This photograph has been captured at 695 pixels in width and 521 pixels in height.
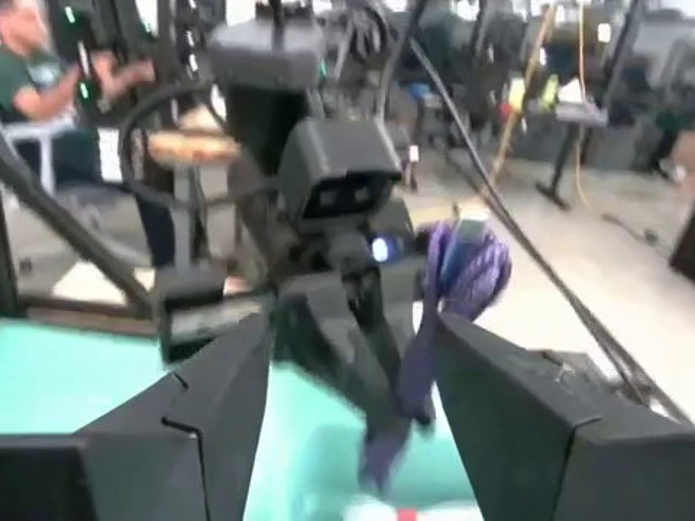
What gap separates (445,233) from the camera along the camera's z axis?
0.143 m

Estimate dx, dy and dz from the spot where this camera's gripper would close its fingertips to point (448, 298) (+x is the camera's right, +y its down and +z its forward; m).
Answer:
(0.026, -0.006, 0.033)

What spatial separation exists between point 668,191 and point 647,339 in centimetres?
302.5

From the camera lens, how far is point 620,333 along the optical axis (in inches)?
89.62

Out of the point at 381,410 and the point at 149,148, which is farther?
the point at 149,148

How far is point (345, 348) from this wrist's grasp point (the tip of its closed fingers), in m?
0.078

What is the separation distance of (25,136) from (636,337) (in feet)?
9.097

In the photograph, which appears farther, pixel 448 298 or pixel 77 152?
pixel 77 152

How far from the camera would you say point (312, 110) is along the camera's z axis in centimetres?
22.2

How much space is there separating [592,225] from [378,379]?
3.859 meters

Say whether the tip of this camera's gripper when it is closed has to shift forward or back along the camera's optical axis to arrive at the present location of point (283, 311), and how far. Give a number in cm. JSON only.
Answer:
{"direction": "forward", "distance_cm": 10.1}

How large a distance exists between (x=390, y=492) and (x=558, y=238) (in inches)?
127.05

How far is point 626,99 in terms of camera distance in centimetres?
427.6

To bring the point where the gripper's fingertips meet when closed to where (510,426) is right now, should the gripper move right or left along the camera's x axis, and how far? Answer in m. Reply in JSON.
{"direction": "right", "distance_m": 0.023}

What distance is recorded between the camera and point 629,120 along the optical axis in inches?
174.26

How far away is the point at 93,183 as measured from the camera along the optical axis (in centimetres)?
183.9

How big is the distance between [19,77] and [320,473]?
2.075 meters

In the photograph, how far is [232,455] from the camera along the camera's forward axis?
0.072m

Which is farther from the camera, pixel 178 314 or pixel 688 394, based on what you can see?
pixel 688 394

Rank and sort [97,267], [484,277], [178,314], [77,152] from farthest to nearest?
[77,152]
[97,267]
[178,314]
[484,277]

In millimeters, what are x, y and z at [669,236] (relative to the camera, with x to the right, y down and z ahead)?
(2316, -173, 3512)

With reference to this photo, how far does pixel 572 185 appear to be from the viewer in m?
4.421

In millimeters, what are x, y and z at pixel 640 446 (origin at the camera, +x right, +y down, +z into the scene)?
(32, 20, 53)

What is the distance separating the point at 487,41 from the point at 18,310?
4.017m

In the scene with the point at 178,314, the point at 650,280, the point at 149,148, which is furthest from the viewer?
the point at 650,280

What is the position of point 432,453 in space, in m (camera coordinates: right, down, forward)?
(0.070, 0.162, 0.401)

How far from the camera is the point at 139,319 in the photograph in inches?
22.38
